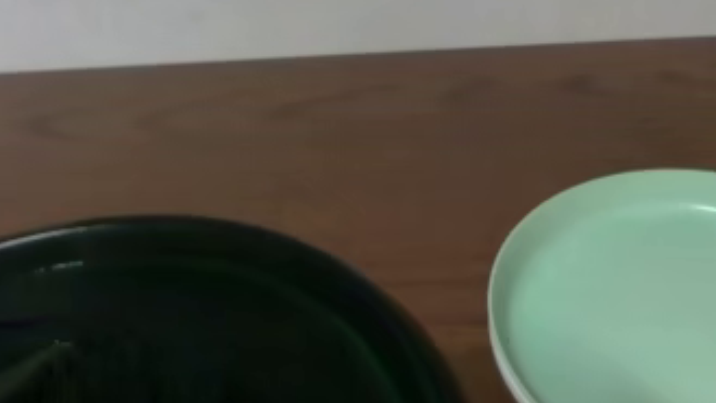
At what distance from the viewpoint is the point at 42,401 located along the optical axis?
9.1 centimetres

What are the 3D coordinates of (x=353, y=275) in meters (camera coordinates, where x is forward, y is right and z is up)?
(0.352, -0.001, -0.036)

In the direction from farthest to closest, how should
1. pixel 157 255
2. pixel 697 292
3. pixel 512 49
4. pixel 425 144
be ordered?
1. pixel 512 49
2. pixel 425 144
3. pixel 157 255
4. pixel 697 292

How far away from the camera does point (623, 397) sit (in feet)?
0.931

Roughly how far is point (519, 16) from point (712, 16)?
16.3cm

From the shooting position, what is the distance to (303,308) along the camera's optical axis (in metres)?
0.357

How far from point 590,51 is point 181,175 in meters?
0.339

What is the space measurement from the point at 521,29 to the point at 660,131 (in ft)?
0.577

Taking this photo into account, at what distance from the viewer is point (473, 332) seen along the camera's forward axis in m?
0.332

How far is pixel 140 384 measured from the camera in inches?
13.05

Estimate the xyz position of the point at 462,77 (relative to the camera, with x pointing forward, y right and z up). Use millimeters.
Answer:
(551, 84, 99)

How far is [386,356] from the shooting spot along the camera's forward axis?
31.7 centimetres

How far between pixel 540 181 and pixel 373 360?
6.57 inches

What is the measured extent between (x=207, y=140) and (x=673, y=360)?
1.129ft

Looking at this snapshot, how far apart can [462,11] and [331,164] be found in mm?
204

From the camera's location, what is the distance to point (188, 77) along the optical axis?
610 millimetres

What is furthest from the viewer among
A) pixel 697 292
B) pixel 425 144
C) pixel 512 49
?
pixel 512 49

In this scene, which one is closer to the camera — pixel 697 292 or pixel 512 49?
pixel 697 292

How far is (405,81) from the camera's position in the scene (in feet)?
1.833

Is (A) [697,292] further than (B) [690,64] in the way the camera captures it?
No

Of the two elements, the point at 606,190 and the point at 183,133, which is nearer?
the point at 606,190

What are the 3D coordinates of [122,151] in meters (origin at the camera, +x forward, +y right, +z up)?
(0.517, -0.164, 0.037)

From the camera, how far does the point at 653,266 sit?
0.334m
